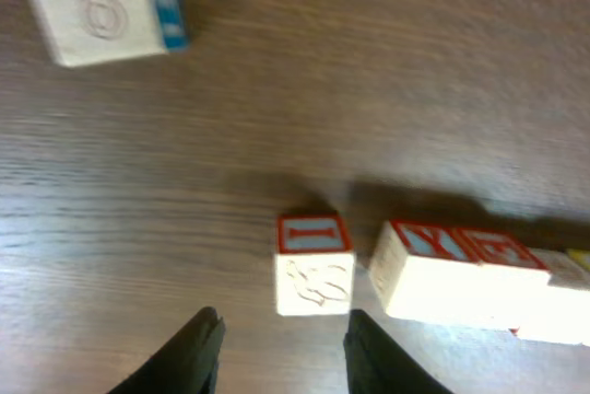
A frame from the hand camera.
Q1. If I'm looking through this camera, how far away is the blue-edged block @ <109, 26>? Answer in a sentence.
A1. The distance from the camera to the blue-edged block @ <109, 26> comes out to 3.8 inches.

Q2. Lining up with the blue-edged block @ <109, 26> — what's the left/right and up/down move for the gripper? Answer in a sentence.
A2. You point straight at the blue-edged block @ <109, 26> after moving 1.9 inches to the left and 2.9 inches up.

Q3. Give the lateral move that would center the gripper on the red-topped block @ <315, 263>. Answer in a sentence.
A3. With respect to the gripper tips, the lateral displacement of the red-topped block @ <315, 263> is 0.5 inches to the right.

